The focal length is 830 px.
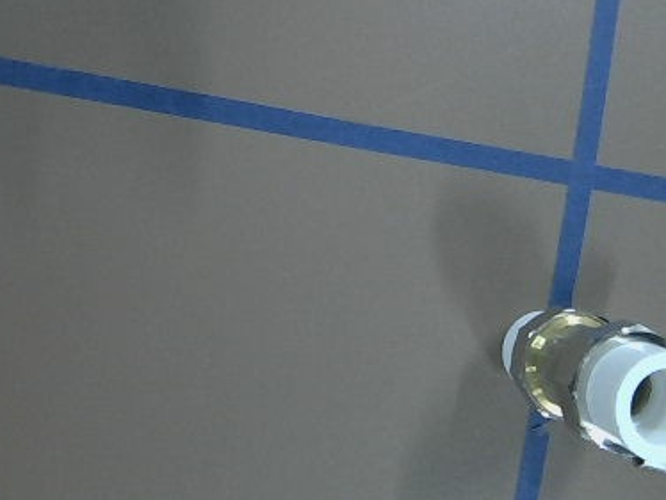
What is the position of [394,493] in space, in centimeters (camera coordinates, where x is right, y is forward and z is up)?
(2.5, 33.5, -9.8)

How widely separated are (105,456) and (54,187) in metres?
0.105

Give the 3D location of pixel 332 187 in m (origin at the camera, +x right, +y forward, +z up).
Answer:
(0.000, 0.325, 0.025)

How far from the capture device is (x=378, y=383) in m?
0.332

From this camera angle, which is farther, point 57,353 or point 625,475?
point 625,475

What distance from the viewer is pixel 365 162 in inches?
12.82

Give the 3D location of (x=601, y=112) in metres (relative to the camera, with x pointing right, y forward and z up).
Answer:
(0.109, 0.335, 0.056)

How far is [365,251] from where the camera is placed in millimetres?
328

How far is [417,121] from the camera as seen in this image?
0.327m

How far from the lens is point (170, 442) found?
0.324 metres

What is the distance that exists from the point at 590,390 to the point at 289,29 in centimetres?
17.3

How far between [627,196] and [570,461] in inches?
4.38

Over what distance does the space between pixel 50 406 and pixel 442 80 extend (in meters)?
0.198

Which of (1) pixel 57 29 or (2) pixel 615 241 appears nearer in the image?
(1) pixel 57 29

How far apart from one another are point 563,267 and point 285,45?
0.469 feet

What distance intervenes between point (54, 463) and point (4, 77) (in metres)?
0.148

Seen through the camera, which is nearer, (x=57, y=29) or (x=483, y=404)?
(x=57, y=29)

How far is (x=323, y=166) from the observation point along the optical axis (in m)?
0.324

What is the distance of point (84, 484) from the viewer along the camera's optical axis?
32.1cm

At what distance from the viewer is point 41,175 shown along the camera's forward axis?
312mm

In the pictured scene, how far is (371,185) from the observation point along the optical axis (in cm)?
32.7
